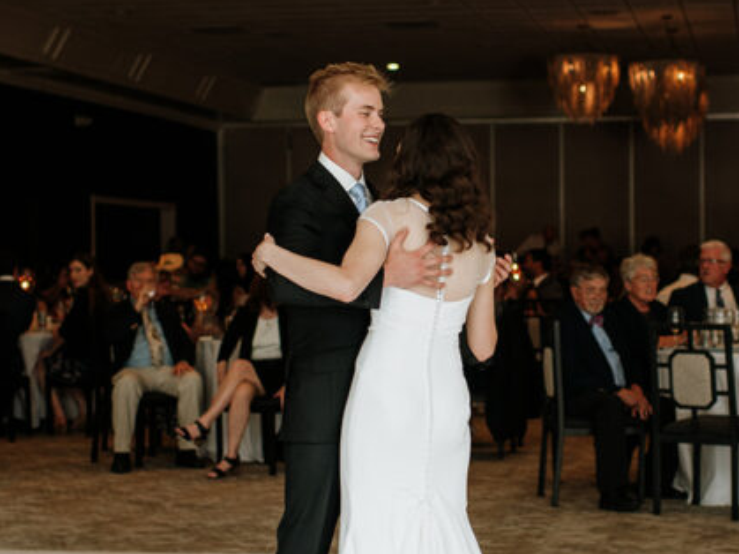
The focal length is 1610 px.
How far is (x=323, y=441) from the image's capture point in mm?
3954

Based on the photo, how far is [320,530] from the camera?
396cm

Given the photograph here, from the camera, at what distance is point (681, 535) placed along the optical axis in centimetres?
729

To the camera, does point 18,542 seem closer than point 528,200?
Yes

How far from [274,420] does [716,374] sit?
9.94ft

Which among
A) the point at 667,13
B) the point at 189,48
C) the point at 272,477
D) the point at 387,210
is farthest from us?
the point at 189,48

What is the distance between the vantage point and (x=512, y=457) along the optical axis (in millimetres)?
10291

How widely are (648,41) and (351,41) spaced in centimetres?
329

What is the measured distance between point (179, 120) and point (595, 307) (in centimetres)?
1426

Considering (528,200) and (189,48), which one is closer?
(189,48)

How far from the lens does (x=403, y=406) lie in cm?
381

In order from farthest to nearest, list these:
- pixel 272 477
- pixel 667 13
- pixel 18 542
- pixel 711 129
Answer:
pixel 711 129, pixel 667 13, pixel 272 477, pixel 18 542

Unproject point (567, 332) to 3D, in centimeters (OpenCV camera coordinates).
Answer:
(103, 29, 835)

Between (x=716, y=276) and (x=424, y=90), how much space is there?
13.2 meters

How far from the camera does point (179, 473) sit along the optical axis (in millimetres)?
9869

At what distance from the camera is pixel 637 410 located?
319 inches

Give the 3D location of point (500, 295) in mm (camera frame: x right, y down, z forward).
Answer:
(1014, 144, 12443)

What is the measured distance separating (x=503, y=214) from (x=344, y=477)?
18735 mm

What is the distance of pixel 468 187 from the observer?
3772mm

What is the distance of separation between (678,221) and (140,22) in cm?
894

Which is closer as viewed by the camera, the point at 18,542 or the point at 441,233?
the point at 441,233

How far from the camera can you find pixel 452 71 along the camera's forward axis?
20.8m

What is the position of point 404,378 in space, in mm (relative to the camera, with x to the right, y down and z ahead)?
(85, 241, 3824)
